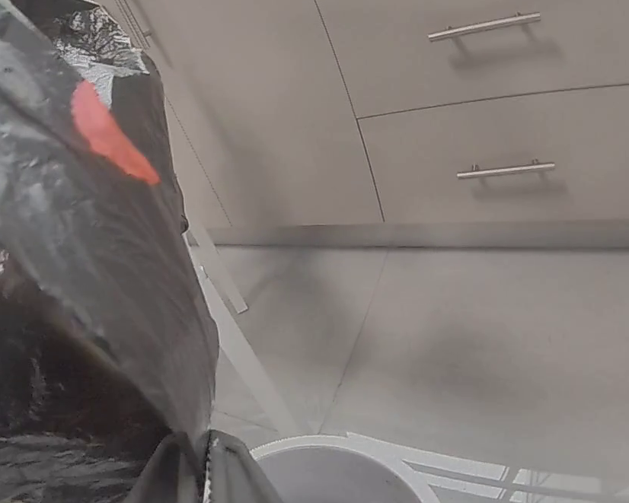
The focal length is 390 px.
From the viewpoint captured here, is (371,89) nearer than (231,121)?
Yes

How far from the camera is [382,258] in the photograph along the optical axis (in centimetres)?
89.5

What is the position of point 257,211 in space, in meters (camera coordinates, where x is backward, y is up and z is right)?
(-0.896, 0.090, -0.127)

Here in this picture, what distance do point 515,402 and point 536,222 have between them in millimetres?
332

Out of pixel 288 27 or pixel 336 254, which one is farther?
pixel 336 254

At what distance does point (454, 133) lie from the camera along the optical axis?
0.622 meters

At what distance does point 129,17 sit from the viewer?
63.2 cm

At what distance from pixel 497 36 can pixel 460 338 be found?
46.3cm

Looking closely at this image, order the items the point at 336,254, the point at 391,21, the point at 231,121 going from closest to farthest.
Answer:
the point at 391,21 < the point at 231,121 < the point at 336,254

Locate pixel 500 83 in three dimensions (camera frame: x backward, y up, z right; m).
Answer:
(-0.545, 0.233, 0.279)

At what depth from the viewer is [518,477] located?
479 mm

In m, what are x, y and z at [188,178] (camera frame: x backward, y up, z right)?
(-0.903, 0.177, -0.297)

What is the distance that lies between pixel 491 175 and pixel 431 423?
38.5 cm

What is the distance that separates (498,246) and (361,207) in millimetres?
294

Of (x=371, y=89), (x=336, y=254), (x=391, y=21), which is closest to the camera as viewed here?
(x=391, y=21)

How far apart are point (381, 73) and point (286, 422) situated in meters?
0.530

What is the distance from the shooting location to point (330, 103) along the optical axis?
0.657m

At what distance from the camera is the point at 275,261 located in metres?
0.998

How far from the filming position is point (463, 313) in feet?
2.349

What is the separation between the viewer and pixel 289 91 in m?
0.664

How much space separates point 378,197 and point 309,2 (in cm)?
36.5

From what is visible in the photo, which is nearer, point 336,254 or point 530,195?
point 530,195

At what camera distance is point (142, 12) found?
0.622 meters
